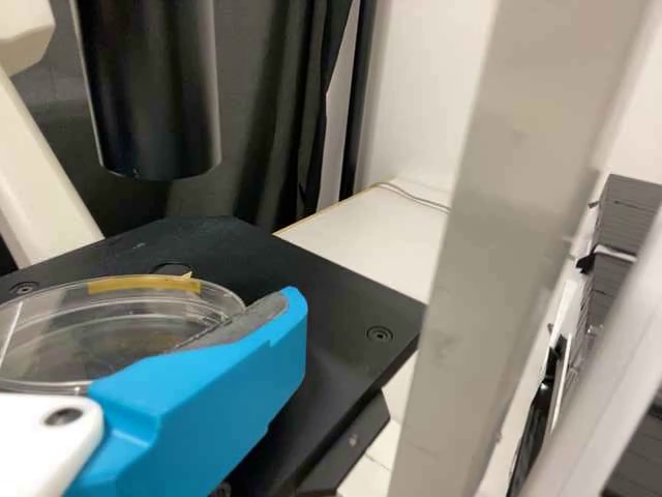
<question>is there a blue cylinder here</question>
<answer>no</answer>
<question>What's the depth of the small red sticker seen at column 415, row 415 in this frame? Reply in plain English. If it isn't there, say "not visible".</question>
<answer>not visible</answer>
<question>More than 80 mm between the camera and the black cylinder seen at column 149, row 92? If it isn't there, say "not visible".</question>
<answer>yes</answer>
